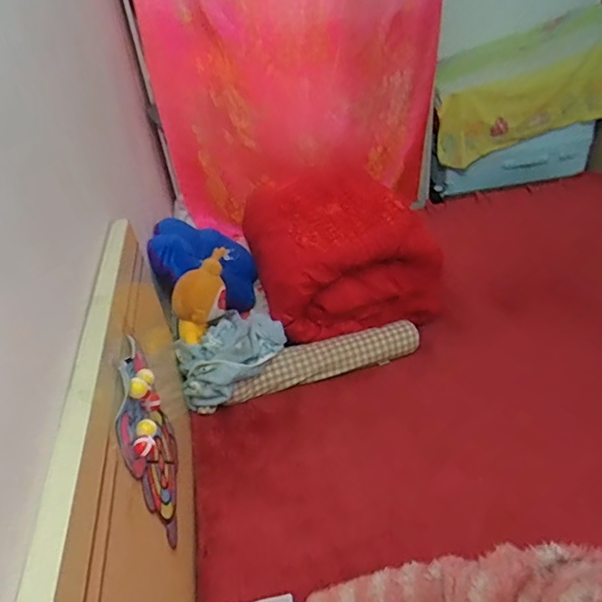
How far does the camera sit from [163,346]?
1206 millimetres

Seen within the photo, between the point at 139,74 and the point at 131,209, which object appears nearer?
the point at 131,209

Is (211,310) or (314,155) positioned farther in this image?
(314,155)

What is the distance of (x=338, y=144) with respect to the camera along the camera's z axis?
191.2cm

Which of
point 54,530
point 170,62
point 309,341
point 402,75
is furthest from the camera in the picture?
point 402,75

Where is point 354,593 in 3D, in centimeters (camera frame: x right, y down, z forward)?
(4.0, 21.9, 38.0)

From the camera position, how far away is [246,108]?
1.817m

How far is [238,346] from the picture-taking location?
121.7 centimetres

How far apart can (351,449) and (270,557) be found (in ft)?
0.931

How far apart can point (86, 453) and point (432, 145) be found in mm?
1870

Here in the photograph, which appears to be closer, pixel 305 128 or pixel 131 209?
pixel 131 209

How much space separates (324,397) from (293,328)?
0.634 ft

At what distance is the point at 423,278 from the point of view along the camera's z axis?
1.336 metres

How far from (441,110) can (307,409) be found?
1.499 m

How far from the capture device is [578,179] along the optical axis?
7.580 feet

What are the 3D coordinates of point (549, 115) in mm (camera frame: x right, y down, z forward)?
(1049, -784, 2141)

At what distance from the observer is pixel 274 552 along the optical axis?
0.999m

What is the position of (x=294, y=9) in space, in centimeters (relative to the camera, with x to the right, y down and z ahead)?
(-2.3, -99.7, 173.5)

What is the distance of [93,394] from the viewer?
2.175ft

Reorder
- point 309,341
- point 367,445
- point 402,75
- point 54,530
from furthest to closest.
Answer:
point 402,75 → point 309,341 → point 367,445 → point 54,530

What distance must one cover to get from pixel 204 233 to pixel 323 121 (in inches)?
28.57

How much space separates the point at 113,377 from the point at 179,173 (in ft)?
4.126

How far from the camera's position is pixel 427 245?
1.272 m
